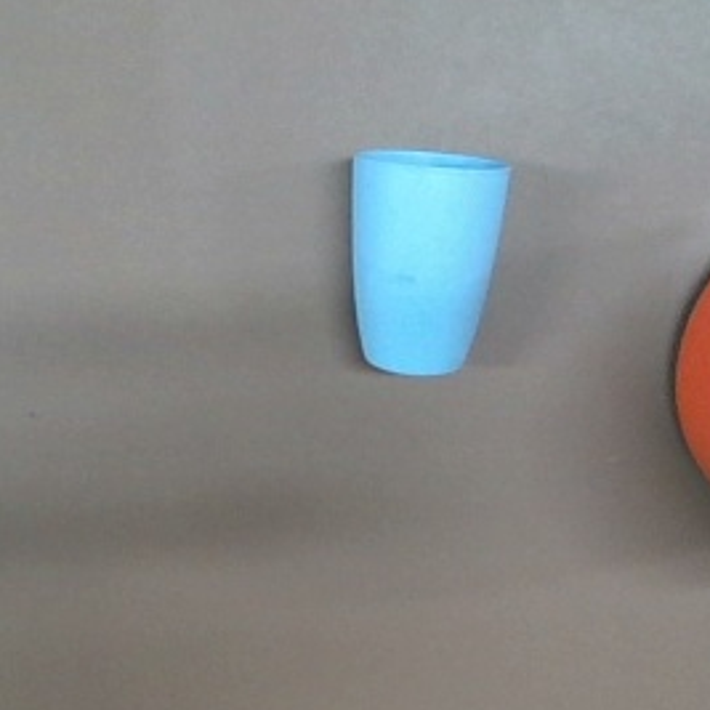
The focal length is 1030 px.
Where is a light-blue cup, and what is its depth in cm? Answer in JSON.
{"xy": [426, 208], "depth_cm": 49.0}
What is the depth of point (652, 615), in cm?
61.8
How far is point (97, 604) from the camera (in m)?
0.628
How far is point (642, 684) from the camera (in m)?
0.632
